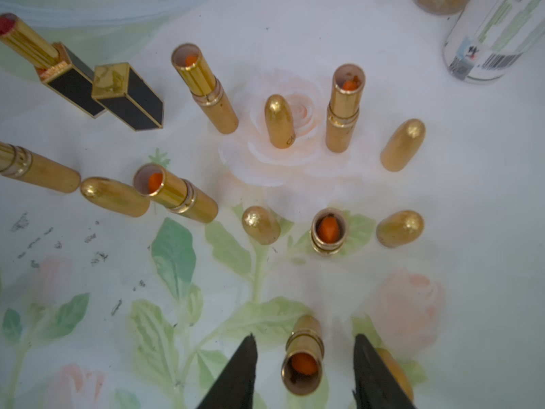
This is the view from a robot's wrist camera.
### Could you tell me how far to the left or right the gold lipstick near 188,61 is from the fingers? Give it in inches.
2.5 in left

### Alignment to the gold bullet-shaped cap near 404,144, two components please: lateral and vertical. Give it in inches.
2.3 in right and 2.4 in up

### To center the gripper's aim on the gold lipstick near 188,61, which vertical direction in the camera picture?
Up

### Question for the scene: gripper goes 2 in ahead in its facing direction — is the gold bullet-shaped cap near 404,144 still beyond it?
Yes

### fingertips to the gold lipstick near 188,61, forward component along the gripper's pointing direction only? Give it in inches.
~3.2 in

